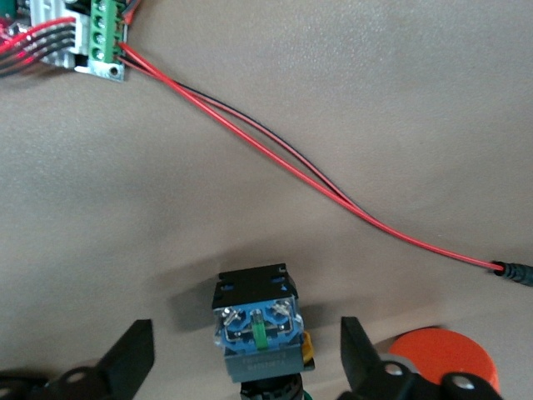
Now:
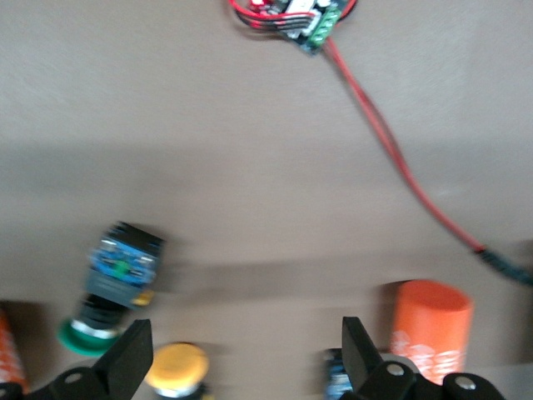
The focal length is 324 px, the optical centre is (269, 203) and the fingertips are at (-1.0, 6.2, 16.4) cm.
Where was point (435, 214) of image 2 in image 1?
[408, 241]
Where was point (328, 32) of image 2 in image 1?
[111, 41]
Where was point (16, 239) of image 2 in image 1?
out of view
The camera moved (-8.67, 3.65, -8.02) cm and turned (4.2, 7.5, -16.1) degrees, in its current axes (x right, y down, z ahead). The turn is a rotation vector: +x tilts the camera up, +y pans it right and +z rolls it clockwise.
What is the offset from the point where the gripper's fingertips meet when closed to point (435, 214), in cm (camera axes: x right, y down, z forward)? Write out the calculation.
Match in image 1: (408, 241)
Lens distortion: small
Without the rotation = (408, 241) rotated by (-4.2, -7.5, 16.1) degrees = (344, 293)
Shift in x = 344 − 435 = -91 px
Pixels from centre = 344 − 269 = 75 px
Depth = (focal length × move right − pixels from centre × move ahead) ÷ shift = (324 × (-8.67) − 75 × (-8.02)) ÷ (-91) = (-2809.08 − (-601.5)) ÷ (-91) = -2207.58 ÷ (-91) = 24.3 cm
Right of the camera ≈ 12.6 cm
Down from the camera ≈ 0.8 cm
From the fingertips = (right, down, depth) − fingertips = (12.6, 0.8, 24.3) − (-1.0, 6.2, 16.4) = (13.6, -5.4, 7.9) cm
Between the fingers? no
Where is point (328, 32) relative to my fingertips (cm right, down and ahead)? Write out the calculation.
Match in image 1: (111, 41)
Lens distortion: small
Without the rotation = (111, 41) rotated by (-4.2, -7.5, 16.1) degrees = (114, 16)
Shift in x = 114 − 328 = -214 px
Pixels from centre = 114 − 269 = -155 px
Depth = (focal length × move right − pixels from centre × move ahead) ÷ shift = (324 × (-8.67) − (-155) × (-8.02)) ÷ (-214) = (-2809.08 − 1243.1) ÷ (-214) = -4052.18 ÷ (-214) = 18.9 cm
Right of the camera = (x − centre x) × depth ÷ focal length = (328 − 269) × 18.9 ÷ 324 = 3.4 cm
Down from the camera = (y − centre y) × depth ÷ focal length = (32 − 203) × 18.9 ÷ 324 = -10.0 cm
From the fingertips = (right, down, depth) − fingertips = (3.4, -10.0, 18.9) − (-1.0, 6.2, 16.4) = (4.4, -16.2, 2.5) cm
Between the fingers? no
